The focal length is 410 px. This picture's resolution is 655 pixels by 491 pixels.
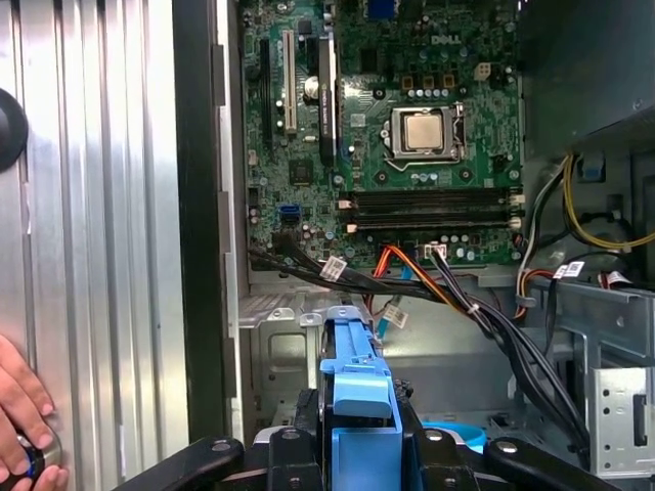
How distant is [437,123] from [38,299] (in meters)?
0.402

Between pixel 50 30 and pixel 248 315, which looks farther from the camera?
pixel 50 30

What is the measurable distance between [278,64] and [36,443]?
40.0cm

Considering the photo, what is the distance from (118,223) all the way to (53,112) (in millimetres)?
121

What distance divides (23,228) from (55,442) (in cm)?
20.3

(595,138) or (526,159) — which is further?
(526,159)

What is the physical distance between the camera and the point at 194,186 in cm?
20.3

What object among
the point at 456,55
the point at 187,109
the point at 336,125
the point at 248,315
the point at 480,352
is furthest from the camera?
the point at 480,352

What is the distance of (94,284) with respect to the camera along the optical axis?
14.83 inches

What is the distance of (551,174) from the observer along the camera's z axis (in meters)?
0.367

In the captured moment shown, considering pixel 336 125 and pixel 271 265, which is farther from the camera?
pixel 271 265

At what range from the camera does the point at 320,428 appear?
0.413 ft

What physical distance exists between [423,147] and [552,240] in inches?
5.71

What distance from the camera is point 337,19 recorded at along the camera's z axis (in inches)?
14.05

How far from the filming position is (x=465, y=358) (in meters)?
0.380

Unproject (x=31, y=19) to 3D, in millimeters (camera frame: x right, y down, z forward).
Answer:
(-276, -215, 374)

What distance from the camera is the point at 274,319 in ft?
0.714

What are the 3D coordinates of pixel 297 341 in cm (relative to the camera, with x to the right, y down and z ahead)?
(-2.8, 8.5, 37.7)

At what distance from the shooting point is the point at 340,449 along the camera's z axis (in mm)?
117

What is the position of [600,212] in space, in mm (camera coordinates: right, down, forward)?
(251, -35, 369)

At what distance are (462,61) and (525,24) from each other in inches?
2.61

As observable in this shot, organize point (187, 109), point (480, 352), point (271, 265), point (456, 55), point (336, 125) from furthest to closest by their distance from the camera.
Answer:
point (480, 352) > point (456, 55) > point (271, 265) > point (336, 125) > point (187, 109)

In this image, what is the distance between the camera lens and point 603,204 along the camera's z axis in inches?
14.55
